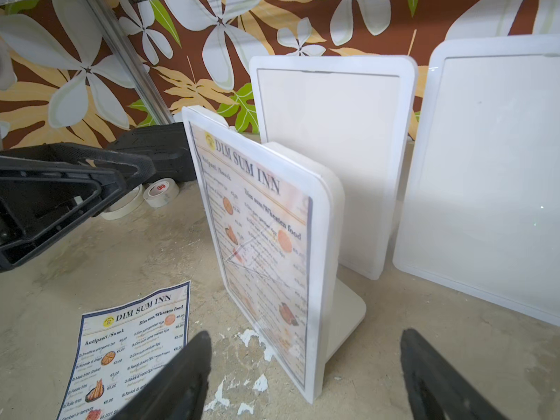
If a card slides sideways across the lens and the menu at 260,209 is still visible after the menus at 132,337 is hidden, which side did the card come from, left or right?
Left.
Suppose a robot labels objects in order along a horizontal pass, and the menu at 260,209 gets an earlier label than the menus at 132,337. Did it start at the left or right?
Right.
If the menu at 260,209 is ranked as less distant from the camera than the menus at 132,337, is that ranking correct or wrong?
Correct.
